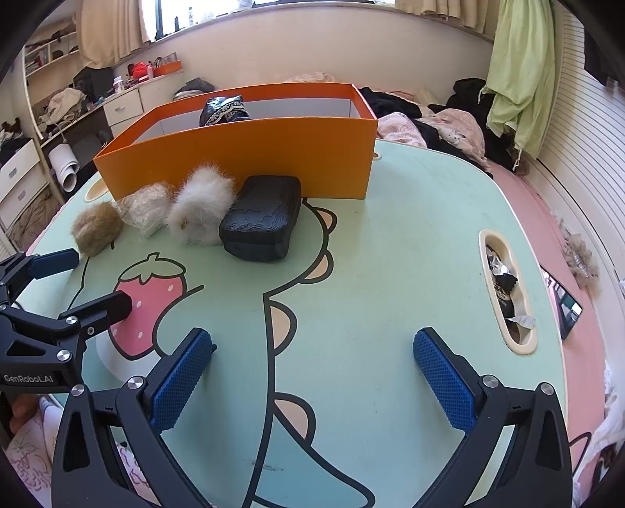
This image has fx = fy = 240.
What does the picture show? A gripper's jaws are over a light green table with a cartoon design, which holds an orange box, three fluffy balls and a black package, in a cluttered bedroom.
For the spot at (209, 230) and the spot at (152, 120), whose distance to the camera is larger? the spot at (152, 120)
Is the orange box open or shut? Open at the top
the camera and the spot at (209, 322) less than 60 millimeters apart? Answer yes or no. No.
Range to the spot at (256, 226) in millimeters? Close to 134 millimeters.
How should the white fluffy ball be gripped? Gently, with a light squeeze
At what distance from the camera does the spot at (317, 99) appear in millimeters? The depth is 222 millimeters.
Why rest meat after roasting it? So it keeps its juices
